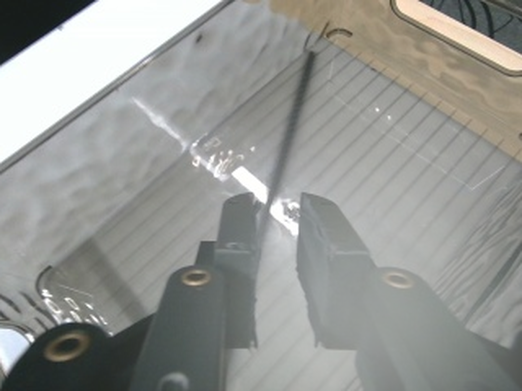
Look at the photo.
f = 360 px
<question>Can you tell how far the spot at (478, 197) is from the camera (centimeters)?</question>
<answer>19.8 cm.</answer>
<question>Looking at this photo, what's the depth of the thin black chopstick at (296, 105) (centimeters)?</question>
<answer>22.5 cm.</answer>
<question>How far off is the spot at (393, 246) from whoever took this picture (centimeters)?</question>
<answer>19.0 cm.</answer>
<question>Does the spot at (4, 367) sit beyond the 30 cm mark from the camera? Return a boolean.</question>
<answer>False</answer>
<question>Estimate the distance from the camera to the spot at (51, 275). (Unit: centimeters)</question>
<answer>18.8 cm.</answer>
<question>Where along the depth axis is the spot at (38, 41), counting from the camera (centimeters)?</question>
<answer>26.5 cm.</answer>
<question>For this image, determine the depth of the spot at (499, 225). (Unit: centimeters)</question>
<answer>19.2 cm.</answer>
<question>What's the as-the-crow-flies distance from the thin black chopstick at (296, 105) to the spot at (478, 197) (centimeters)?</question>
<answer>11.6 cm.</answer>
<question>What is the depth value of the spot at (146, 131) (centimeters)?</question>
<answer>17.9 cm.</answer>
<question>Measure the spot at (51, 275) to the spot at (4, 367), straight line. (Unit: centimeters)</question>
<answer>7.8 cm.</answer>
